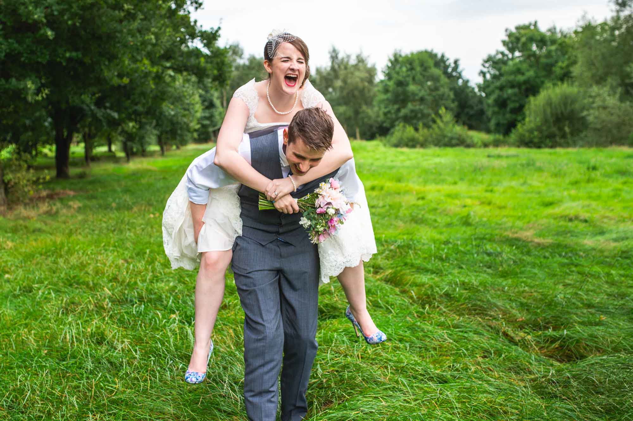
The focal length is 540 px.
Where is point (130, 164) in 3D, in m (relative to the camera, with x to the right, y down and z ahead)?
(-13.37, -3.35, 38.75)

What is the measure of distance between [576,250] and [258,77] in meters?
6.54

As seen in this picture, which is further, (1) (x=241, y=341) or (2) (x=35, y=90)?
(2) (x=35, y=90)

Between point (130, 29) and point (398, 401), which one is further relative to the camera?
point (130, 29)

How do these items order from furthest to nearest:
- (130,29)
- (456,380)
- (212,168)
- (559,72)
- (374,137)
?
1. (374,137)
2. (559,72)
3. (130,29)
4. (456,380)
5. (212,168)

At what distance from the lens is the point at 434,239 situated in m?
8.98

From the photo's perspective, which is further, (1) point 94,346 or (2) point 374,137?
(2) point 374,137

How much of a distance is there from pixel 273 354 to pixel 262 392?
0.23 metres

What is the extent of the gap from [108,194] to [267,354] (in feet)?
52.0

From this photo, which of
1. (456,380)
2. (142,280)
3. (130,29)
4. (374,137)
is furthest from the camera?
(374,137)

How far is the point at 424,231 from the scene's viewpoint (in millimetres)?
9703

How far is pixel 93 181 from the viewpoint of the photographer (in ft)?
77.0

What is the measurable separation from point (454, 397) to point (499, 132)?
60.2 meters

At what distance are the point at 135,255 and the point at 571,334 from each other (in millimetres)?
5628

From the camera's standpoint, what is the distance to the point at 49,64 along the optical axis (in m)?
13.0

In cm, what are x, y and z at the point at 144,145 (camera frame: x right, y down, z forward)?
(-1289, -490, 4031)

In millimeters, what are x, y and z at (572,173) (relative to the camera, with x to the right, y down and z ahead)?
(7890, -1131, 16594)

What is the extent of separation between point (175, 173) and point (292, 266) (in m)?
24.0

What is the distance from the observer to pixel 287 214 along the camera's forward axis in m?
3.32

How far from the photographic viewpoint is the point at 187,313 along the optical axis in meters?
5.45

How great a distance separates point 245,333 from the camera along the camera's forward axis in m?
3.27

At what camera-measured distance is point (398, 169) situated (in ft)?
70.3

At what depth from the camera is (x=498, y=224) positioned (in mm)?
10406
